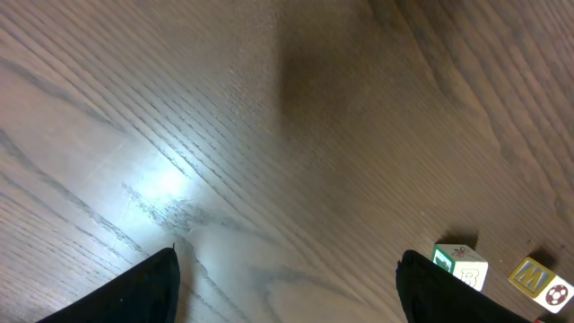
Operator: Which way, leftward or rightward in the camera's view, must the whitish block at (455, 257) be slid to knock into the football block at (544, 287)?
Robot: rightward
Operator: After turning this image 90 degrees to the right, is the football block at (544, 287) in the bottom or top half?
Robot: bottom
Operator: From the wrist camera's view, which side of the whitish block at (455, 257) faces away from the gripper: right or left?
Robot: right
